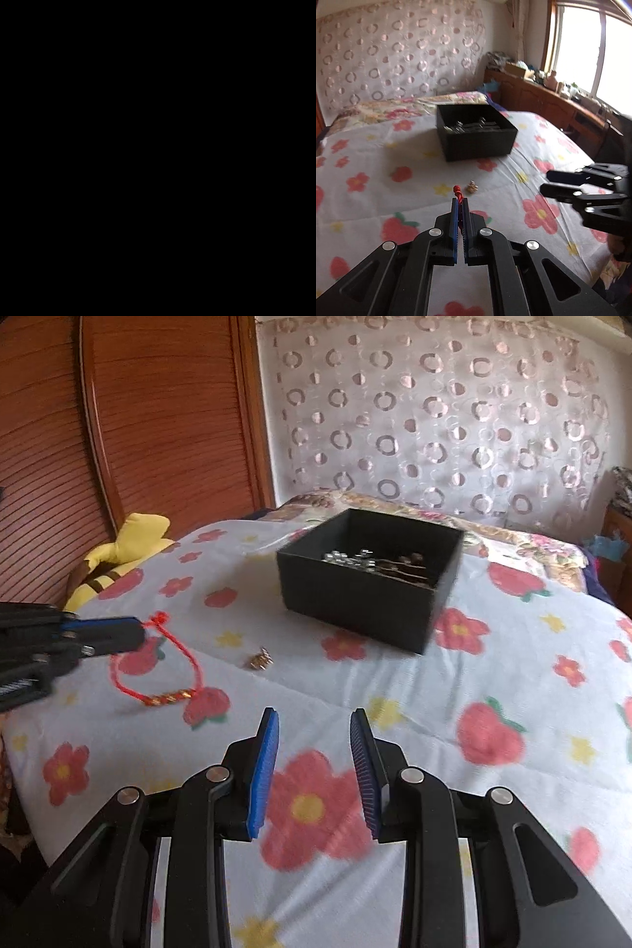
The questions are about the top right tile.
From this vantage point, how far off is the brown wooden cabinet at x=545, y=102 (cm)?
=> 134.0 centimeters.
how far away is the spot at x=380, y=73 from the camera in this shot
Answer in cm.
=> 138.1 centimeters.
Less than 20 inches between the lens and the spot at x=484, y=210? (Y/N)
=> Y.
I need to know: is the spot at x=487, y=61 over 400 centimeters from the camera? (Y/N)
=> N.
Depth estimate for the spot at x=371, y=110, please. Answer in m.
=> 0.943 meters.
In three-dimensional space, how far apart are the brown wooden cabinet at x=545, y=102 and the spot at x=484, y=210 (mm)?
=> 1506 millimeters.
